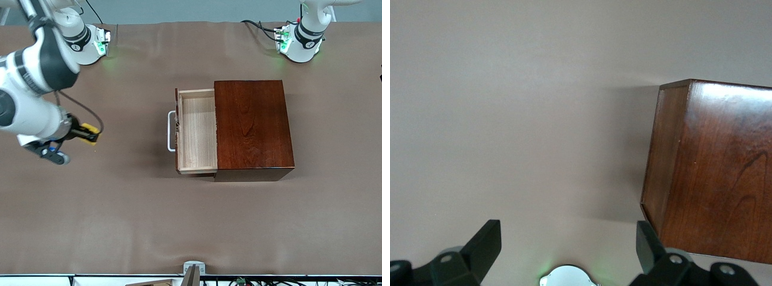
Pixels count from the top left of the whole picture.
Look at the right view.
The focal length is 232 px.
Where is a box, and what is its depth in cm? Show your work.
Location: (713, 172)
Opposite edges: (703, 253), (722, 83)
Span in pixels = √((722 - 703)² + (253 - 83)²) = 171 px
Real span ≈ 33.7 cm
Depth = focal length · real span / span in pixels = 232 · 33.7 / 171 = 45.7 cm
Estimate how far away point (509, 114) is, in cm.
65.5
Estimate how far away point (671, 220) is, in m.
0.46
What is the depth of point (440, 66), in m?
0.64
